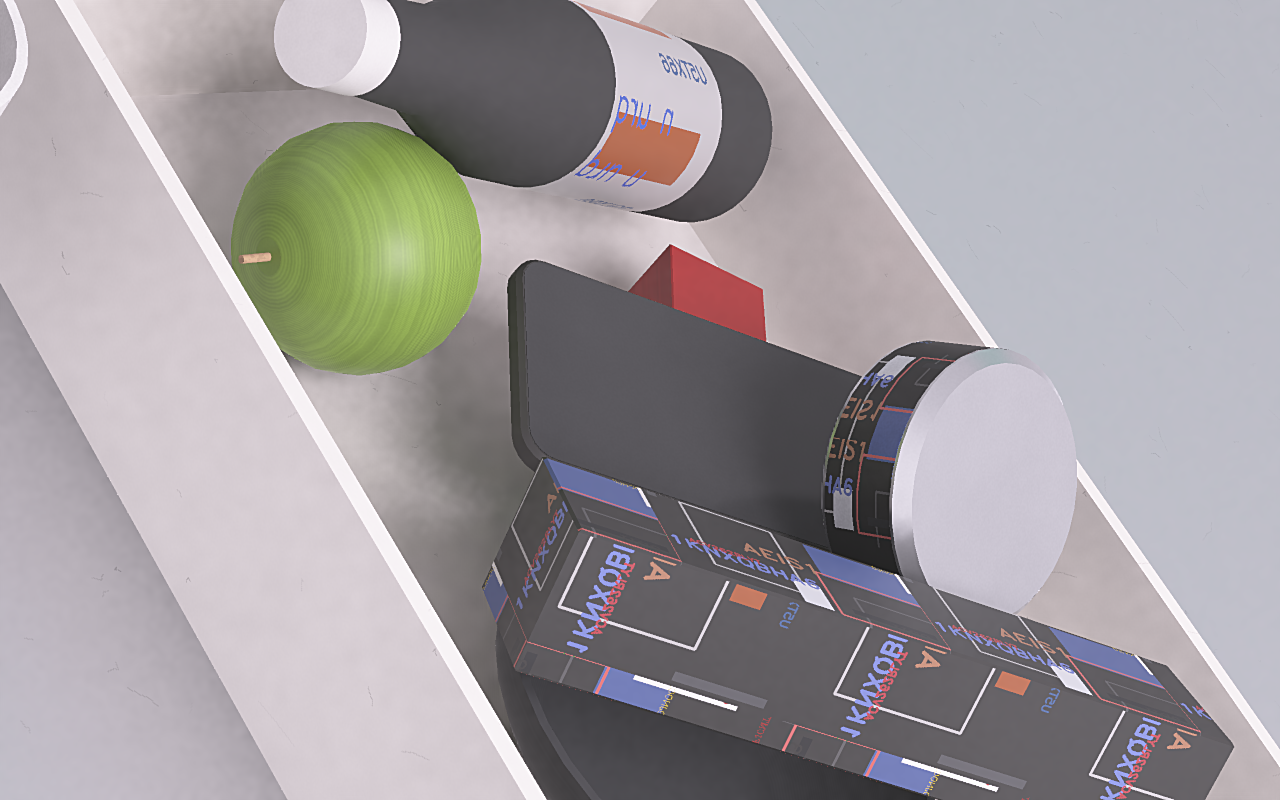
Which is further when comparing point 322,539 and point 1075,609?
point 1075,609

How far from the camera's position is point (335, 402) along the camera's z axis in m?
0.853

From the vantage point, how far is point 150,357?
0.767 meters

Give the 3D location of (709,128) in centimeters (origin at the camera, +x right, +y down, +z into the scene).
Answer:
(2.2, -8.8, 92.2)

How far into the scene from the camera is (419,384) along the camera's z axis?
0.881 metres

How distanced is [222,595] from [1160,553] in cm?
43.9

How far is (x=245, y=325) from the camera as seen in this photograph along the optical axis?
0.740m

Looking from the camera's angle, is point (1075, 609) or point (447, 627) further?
point (1075, 609)

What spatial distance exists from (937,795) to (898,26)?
508 mm

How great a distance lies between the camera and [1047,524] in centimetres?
86.2

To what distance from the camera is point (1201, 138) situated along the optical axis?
131.7 centimetres

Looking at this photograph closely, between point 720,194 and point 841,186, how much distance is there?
0.156 ft

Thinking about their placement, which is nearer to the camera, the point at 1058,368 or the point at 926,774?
the point at 926,774

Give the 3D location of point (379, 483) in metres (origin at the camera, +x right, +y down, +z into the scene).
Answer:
(-0.077, 0.025, 0.842)

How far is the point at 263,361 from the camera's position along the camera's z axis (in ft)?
2.417

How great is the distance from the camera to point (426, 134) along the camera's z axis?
2.737ft

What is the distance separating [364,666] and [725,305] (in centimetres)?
25.2
